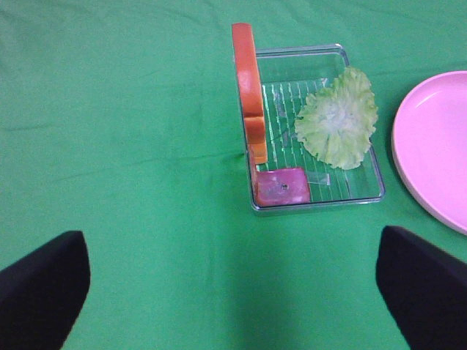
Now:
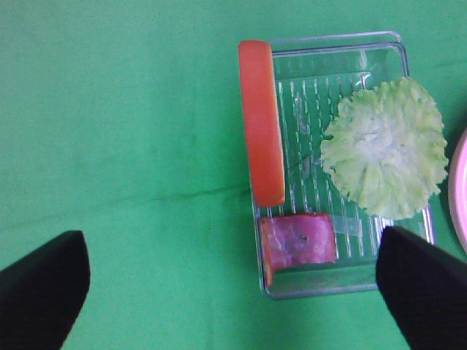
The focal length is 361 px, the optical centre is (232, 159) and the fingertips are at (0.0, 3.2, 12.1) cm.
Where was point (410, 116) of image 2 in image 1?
[352, 91]
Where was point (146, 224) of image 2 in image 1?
[163, 177]
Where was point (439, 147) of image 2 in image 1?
[371, 100]
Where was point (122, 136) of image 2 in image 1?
[148, 118]
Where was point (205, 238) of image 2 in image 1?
[208, 186]
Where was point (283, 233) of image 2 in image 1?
[268, 183]
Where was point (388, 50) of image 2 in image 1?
[335, 55]
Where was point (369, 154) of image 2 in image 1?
[330, 127]
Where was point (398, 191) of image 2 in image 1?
[352, 146]
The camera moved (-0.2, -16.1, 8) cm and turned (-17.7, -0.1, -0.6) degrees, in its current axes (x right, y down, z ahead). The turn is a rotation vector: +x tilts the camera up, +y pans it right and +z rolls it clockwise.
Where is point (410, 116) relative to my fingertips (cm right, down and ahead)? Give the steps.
Same point in image 1: (352, 91)
Lens distortion: small
With the camera's turn undone = (352, 91) rotated by (17.7, 0.1, 0.6) degrees = (368, -35)
Parallax in y = -35 − 116 = -151 px
Pixels from centre = -35 − 159 = -194 px
Depth = (focal length × move down − pixels from centre × move ahead) / parallax = (361 × (-16.1) − (-194) × 8) / (-151) = (-5812.1 − (-1552)) / (-151) = -4260.1 / (-151) = 28.2 cm
Right of the camera ≈ 13.7 cm
Down from the camera ≈ -3.3 cm
From the fingertips = (right, down, depth) − fingertips = (13.7, -3.3, 28.2) − (0.0, 3.2, 12.1) = (13.7, -6.5, 16.1) cm
Between the fingers? no
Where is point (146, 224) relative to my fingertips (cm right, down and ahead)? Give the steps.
Same point in image 1: (163, 177)
Lens distortion: small
With the camera's turn undone = (163, 177) rotated by (17.7, 0.1, 0.6) degrees = (162, 63)
Parallax in y = 63 − 224 = -161 px
Pixels from centre = 63 − 159 = -96 px
Depth = (focal length × move down − pixels from centre × move ahead) / parallax = (361 × (-16.1) − (-96) × 8) / (-161) = (-5812.1 − (-768)) / (-161) = -5044.1 / (-161) = 31.3 cm
Right of the camera = (x − centre x) × depth / focal length = (146 − 232) × 31.3 / 361 = -7.5 cm
Down from the camera = (y − centre y) × depth / focal length = (224 − 159) × 31.3 / 361 = 5.6 cm
From the fingertips = (right, down, depth) − fingertips = (-7.5, 5.6, 31.3) − (0.0, 3.2, 12.1) = (-7.5, 2.4, 19.2) cm
Between the fingers? no
